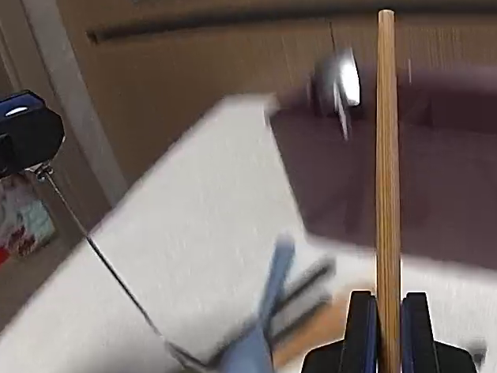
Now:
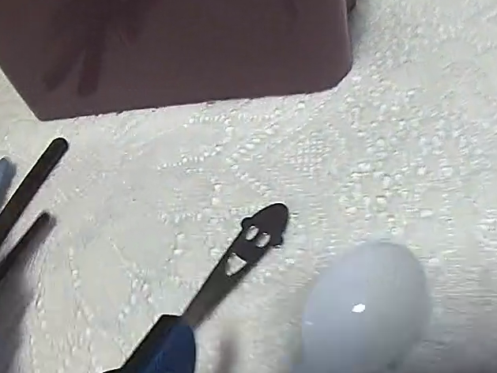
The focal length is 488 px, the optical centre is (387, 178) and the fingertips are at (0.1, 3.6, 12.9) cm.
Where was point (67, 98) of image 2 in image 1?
[335, 228]
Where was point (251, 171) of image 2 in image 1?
[466, 319]
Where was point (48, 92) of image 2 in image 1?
[317, 218]
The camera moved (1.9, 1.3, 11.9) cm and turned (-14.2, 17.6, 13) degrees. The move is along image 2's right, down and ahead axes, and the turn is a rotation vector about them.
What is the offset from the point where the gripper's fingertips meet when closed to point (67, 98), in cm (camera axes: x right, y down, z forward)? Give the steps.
Match in image 1: (335, 228)
Lens distortion: too large to triangulate
Depth by eye ~ 19.3 cm
Right of the camera ~ -15.2 cm
Down from the camera ~ -3.8 cm
Offset = (right, down, depth) - fingertips = (-15.2, -3.8, 19.3) - (0.1, 3.6, 12.9) = (-15.3, -7.4, 6.4) cm
Would the fingertips close on that exact spot? no
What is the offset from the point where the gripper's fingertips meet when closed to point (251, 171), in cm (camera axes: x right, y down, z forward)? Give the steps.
Match in image 1: (466, 319)
Lens distortion: too large to triangulate
Depth by eye ~ 17.6 cm
Right of the camera = (x - centre x) * depth / focal length = (251 - 387) * 17.6 / 488 = -4.9 cm
Down from the camera = (y - centre y) * depth / focal length = (171 - 178) * 17.6 / 488 = -0.3 cm
Offset = (right, down, depth) - fingertips = (-4.9, -0.3, 17.6) - (0.1, 3.6, 12.9) = (-5.0, -3.9, 4.7) cm
Would the fingertips close on that exact spot? no
